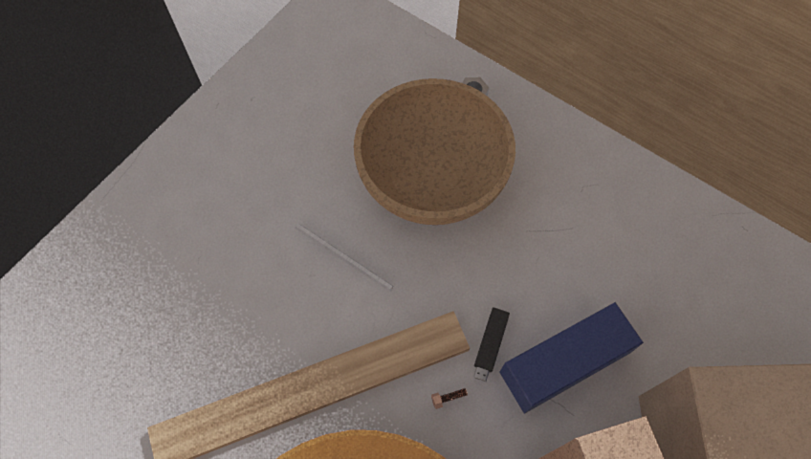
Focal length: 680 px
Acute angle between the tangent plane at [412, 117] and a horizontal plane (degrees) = 47
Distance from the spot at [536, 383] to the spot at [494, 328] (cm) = 4.8
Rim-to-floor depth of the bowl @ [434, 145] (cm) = 3.2
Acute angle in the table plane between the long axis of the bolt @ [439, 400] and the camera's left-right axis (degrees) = 17
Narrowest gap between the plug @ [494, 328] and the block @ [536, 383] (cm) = 0.4
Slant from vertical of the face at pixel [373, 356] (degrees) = 90
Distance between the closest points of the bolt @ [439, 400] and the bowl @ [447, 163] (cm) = 10.1
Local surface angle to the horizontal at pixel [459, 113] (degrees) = 55
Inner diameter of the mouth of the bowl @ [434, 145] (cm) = 9.5
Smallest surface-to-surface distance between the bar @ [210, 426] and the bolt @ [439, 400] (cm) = 1.7
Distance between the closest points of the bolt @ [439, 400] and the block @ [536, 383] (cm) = 2.4
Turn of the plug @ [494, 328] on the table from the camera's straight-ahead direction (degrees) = 19
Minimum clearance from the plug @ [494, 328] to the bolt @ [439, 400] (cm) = 0.8
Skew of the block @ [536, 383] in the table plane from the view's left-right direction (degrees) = 28
